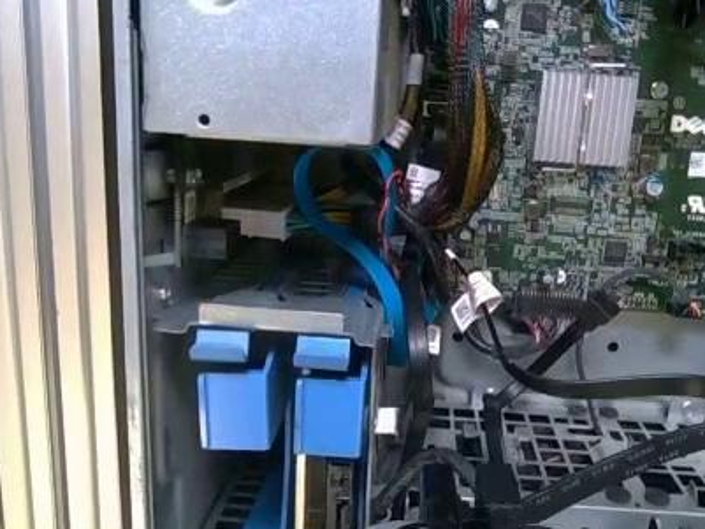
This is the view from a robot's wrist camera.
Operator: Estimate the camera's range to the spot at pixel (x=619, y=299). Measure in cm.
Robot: 33.6 cm
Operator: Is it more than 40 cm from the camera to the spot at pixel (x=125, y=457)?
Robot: no
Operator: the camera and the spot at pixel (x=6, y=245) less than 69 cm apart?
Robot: yes
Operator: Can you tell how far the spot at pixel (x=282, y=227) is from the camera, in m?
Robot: 0.259 m
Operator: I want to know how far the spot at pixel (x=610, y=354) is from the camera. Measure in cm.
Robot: 35.7 cm
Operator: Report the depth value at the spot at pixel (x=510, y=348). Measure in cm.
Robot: 34.3 cm
